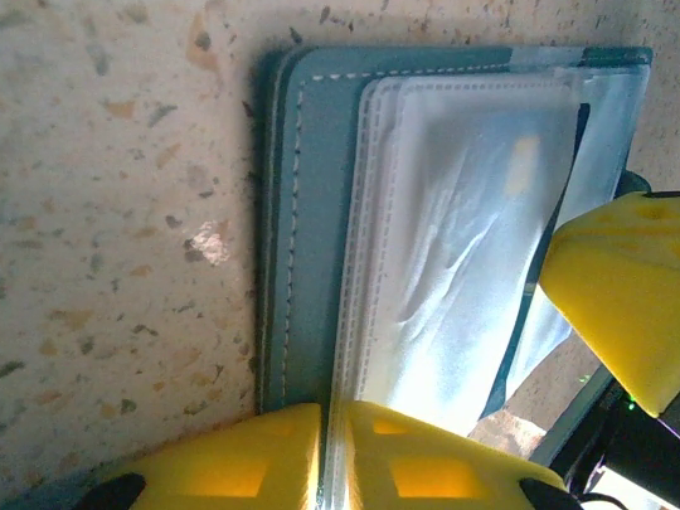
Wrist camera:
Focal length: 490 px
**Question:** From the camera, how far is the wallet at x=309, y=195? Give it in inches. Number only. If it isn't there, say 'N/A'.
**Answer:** 2.7

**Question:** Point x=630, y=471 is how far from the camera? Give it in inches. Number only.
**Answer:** 14.2

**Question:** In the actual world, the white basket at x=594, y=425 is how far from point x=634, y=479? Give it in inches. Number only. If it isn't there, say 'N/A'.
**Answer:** N/A

